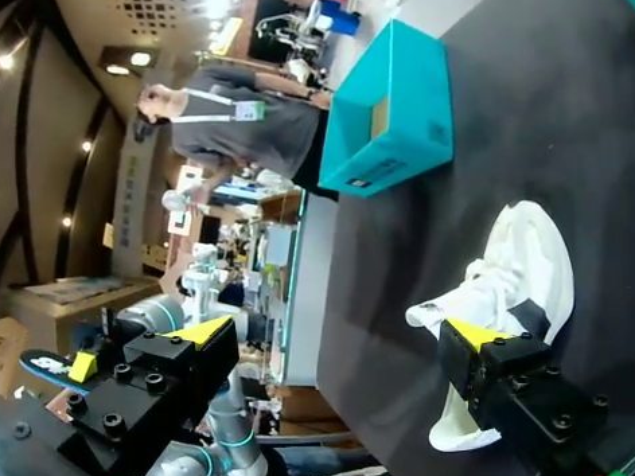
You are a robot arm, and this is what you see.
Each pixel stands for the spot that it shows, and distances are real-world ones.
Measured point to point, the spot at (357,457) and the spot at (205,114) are 1.755 meters apart.
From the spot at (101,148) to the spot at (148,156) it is 1.455 meters.
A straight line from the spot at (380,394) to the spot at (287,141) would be 1.027 meters long.
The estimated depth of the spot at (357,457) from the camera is 1.060 meters.
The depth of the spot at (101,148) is 5.404 meters.
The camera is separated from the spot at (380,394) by 0.545 meters.
